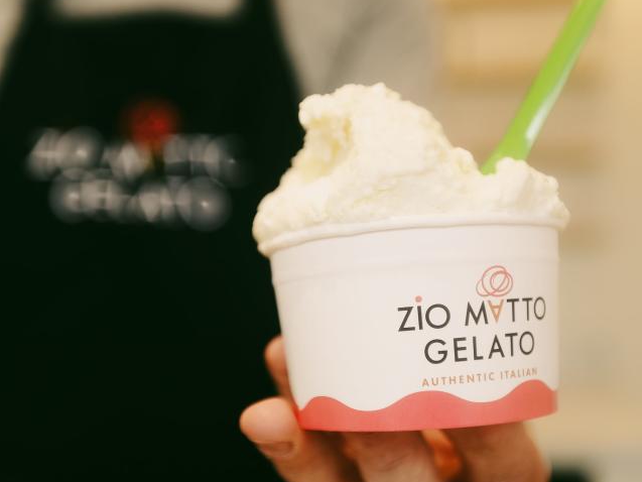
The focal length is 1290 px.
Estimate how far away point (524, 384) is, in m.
0.40
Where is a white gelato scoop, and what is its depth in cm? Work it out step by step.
Position in the image: (391, 171)
Edges: (291, 165), (554, 181)
Size in the image = sqrt((554 - 291)^2 + (181 - 165)^2) = 263 px
True size ≈ 8.2 cm
Distance from the camera = focal length * true size / size in the image = 1290 * 8.2 / 263 = 40.2 cm
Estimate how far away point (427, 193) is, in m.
0.39
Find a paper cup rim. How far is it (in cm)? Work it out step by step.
Position in the image: (400, 225)
Edges: (258, 246), (563, 222)
Size in the image = sqrt((563 - 258)^2 + (246 - 222)^2) = 306 px
True size ≈ 9.3 cm
Distance from the camera = focal length * true size / size in the image = 1290 * 9.3 / 306 = 39.2 cm
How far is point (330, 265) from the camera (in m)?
0.40
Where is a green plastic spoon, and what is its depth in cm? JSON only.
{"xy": [550, 75], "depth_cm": 41.0}
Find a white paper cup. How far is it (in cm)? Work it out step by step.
Position in the image: (419, 323)
Edges: (282, 325), (556, 319)
Size in the image = sqrt((556 - 282)^2 + (325 - 319)^2) = 274 px
True size ≈ 8.3 cm
Distance from the camera = focal length * true size / size in the image = 1290 * 8.3 / 274 = 39.1 cm
